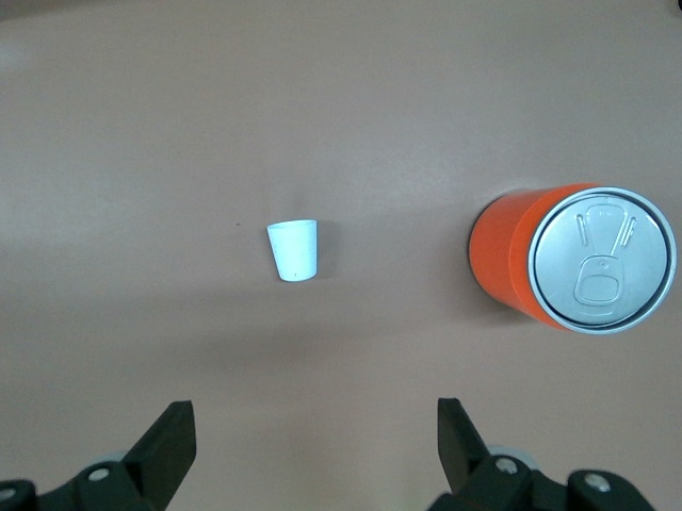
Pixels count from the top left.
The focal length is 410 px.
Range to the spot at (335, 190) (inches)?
25.5in
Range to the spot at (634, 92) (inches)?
24.4in
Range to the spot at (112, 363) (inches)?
27.0in
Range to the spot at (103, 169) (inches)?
25.8in
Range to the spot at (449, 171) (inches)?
25.2in
